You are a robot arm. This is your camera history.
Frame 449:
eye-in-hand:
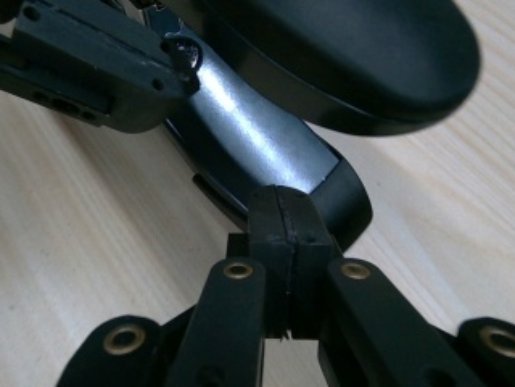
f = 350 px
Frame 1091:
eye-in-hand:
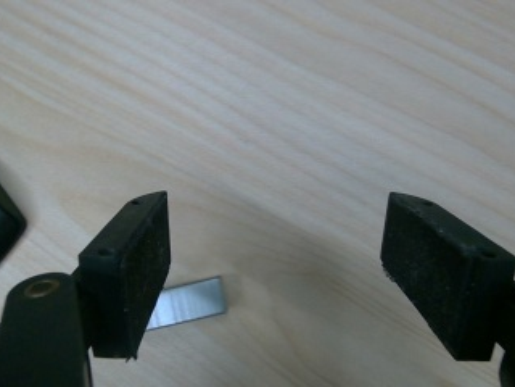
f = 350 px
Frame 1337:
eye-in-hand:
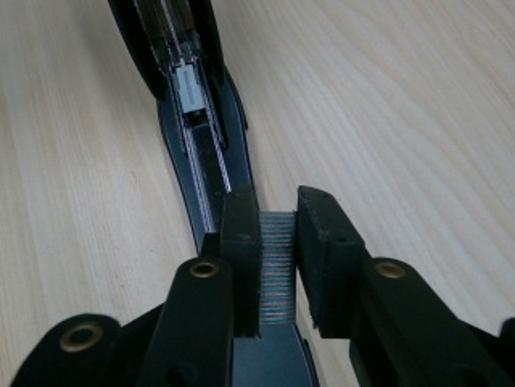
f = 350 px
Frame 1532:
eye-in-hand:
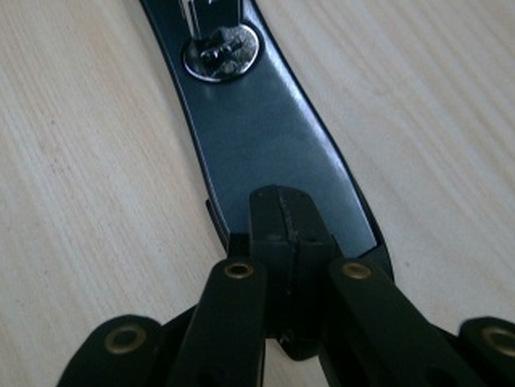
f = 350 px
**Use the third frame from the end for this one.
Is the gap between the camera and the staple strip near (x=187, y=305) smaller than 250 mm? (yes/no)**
Yes

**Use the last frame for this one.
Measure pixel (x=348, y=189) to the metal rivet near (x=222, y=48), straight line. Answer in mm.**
66 mm

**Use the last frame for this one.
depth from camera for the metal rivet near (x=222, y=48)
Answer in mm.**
124 mm

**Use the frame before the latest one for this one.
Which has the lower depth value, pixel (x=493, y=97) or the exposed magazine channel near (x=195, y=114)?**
The exposed magazine channel near (x=195, y=114)

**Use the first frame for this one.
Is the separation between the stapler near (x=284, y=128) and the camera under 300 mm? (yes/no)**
Yes

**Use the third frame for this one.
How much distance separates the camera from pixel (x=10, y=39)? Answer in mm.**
260 mm

